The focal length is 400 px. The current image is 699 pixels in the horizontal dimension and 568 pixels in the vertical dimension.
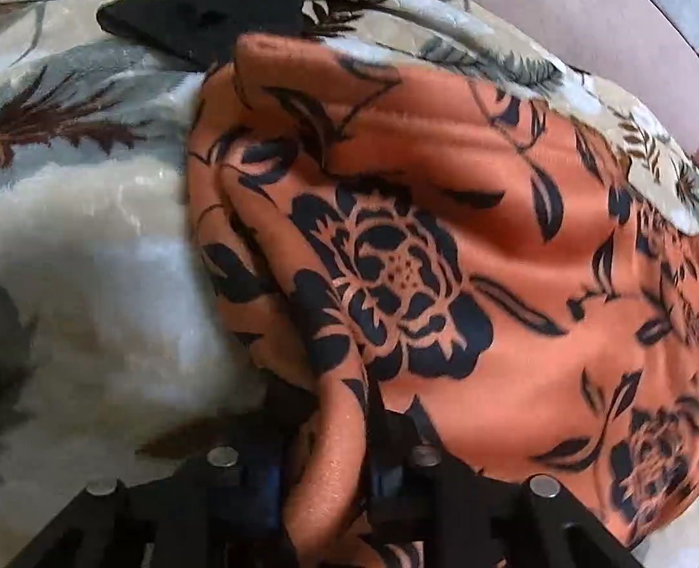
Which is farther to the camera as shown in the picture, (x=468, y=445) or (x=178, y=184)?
(x=178, y=184)

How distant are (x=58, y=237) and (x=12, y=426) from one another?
0.066 meters

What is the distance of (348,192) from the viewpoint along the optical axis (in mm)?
137

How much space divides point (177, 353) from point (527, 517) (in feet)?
0.357

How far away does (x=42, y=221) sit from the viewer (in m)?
0.105

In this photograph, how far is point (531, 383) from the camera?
131 mm

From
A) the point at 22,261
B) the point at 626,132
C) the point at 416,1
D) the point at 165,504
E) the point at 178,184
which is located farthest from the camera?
the point at 626,132

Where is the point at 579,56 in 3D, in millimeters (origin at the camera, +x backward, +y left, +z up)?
(-365, -290, 275)

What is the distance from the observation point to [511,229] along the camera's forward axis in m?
0.138

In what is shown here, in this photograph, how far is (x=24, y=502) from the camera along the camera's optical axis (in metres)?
0.074

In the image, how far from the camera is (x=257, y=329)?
0.116 metres

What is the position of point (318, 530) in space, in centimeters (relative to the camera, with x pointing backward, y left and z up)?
(-7.4, 0.6, -5.4)

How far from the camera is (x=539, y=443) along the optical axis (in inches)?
4.94

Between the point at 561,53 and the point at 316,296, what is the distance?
1.518 feet

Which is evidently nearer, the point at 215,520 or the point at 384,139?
the point at 215,520

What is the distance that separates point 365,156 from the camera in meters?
0.132

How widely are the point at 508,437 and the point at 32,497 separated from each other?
15.7cm

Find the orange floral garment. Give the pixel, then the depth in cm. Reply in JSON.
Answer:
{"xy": [448, 238], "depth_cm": 14.1}
